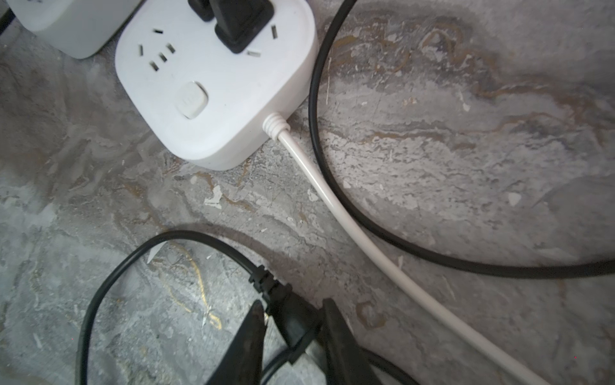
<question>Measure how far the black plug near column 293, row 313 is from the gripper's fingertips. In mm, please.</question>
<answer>4</answer>
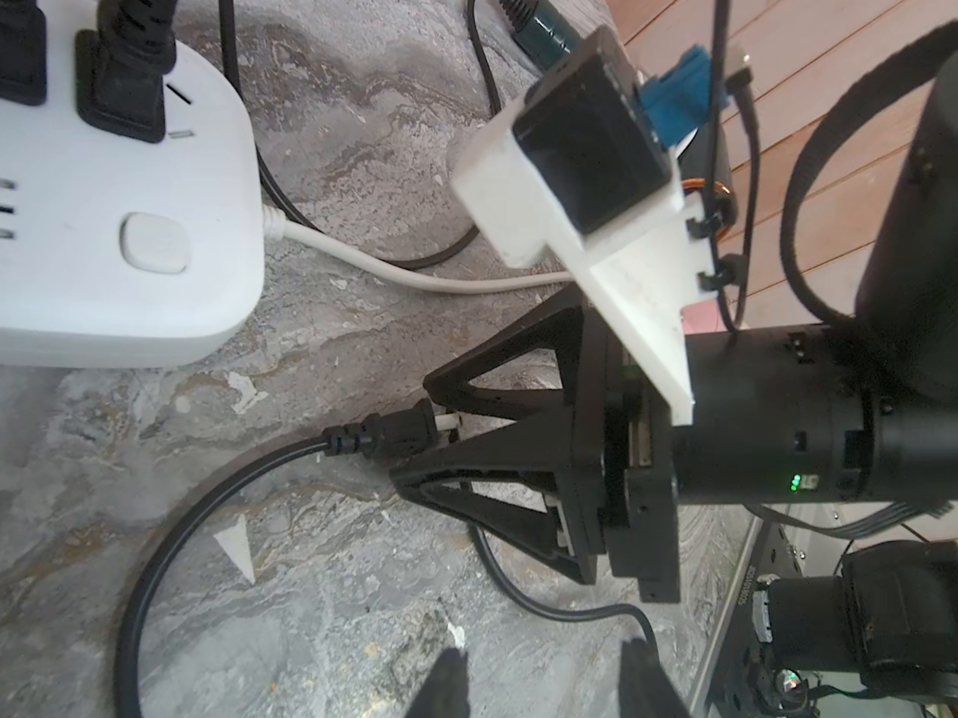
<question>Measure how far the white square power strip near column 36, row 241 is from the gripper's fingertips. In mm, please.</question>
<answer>149</answer>
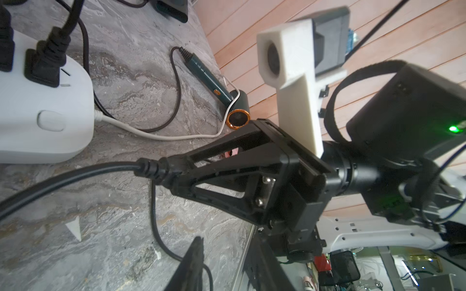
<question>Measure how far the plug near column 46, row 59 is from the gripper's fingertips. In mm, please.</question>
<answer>182</answer>
